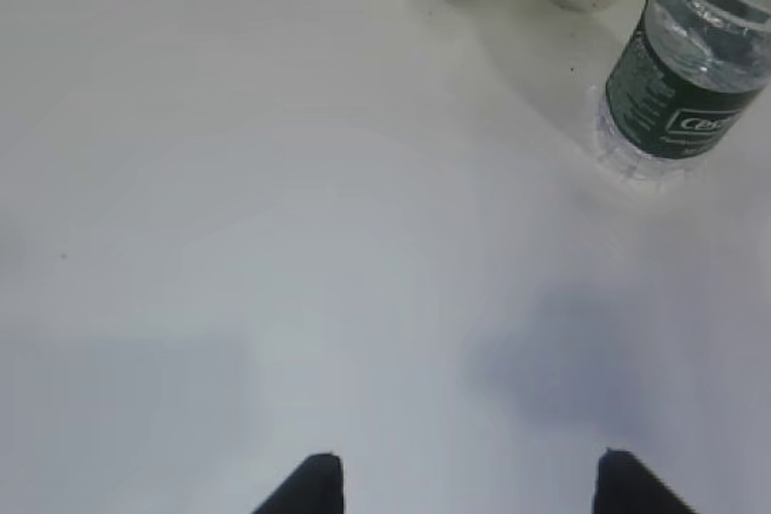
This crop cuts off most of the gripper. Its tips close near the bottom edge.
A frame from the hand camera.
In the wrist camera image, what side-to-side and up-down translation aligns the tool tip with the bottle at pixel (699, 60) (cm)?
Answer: right 8.8 and up 6.8
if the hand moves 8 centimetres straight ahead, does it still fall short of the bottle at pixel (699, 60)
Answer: Yes
